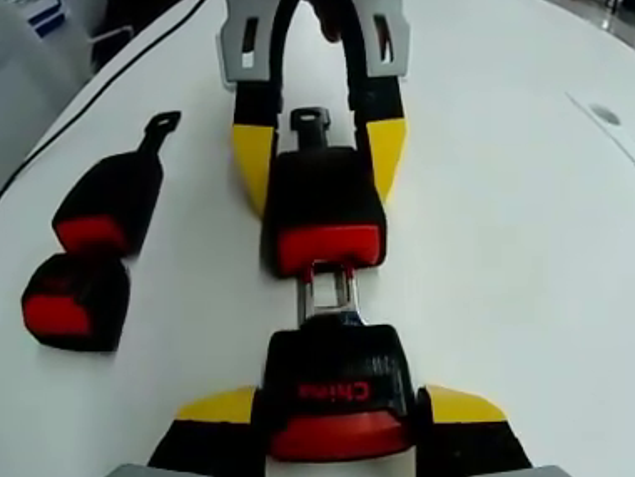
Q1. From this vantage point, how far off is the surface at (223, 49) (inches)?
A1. It's about 6.1 inches away.

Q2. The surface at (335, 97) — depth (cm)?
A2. The depth is 26.9 centimetres.

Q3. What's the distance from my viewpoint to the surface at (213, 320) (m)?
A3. 0.145 metres or so.

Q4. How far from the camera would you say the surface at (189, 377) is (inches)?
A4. 5.0 inches.

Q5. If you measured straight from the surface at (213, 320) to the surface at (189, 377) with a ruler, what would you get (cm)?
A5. It comes to 2.7 centimetres.

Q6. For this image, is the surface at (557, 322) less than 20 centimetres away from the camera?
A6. yes

